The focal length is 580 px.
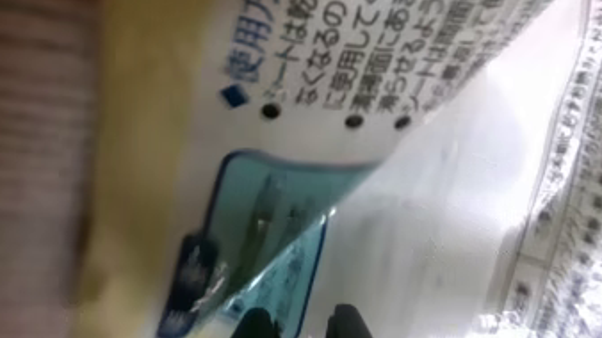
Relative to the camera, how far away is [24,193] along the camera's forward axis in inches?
4.29

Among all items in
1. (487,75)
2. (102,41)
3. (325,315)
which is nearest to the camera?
(102,41)

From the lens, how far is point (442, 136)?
123 mm

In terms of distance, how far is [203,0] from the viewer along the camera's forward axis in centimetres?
9.4

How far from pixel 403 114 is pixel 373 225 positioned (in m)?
0.030

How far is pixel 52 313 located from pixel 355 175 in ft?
0.243

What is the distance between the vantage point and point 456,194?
0.133m

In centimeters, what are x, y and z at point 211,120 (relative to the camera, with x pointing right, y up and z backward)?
(-1.7, 0.9, -10.7)

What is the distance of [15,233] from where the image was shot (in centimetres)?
11.4

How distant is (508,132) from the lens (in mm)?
126

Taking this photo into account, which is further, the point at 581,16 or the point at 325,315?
the point at 325,315

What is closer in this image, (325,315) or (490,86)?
(490,86)

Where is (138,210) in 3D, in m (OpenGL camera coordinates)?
(-0.033, -0.008, -0.117)

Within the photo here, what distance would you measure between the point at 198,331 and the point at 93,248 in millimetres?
33

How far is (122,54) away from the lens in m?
0.097

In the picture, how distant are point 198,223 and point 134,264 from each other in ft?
0.058

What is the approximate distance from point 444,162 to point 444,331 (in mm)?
53

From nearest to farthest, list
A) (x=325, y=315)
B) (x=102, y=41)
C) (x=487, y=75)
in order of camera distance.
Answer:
(x=102, y=41), (x=487, y=75), (x=325, y=315)

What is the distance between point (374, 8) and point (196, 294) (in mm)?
75

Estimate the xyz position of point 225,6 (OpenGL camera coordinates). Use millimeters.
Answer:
(-13, 27, -94)

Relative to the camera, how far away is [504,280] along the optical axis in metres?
0.150

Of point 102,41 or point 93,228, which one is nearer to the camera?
point 102,41

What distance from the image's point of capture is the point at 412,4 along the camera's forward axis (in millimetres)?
98
